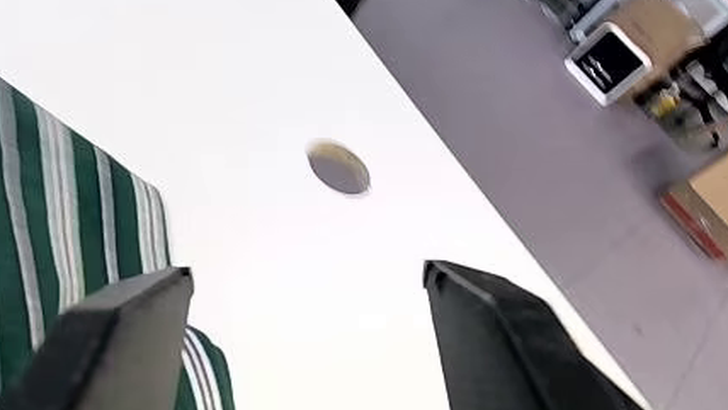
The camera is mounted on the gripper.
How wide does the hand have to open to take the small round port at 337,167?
5 centimeters

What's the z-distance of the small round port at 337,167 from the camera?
36 centimeters

